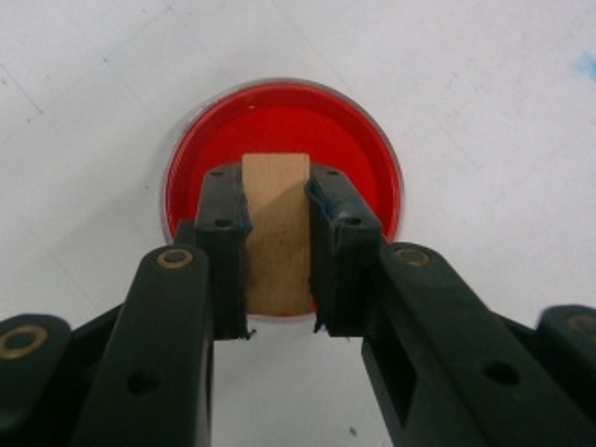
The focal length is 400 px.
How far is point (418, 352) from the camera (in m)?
0.061
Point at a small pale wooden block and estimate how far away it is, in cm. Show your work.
Location: (274, 172)
Edge pixels: (275, 154), (279, 314)
Size in pixels = √((279 - 275)² + (314 - 154)²) = 160 px
Physical size ≈ 3.9 cm
Depth = focal length · physical size / size in pixels = 400 · 3.9 / 160 = 9.8 cm
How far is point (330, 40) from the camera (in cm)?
14.5
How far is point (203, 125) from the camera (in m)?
0.129
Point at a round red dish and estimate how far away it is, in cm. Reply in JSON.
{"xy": [291, 116], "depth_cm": 13.2}
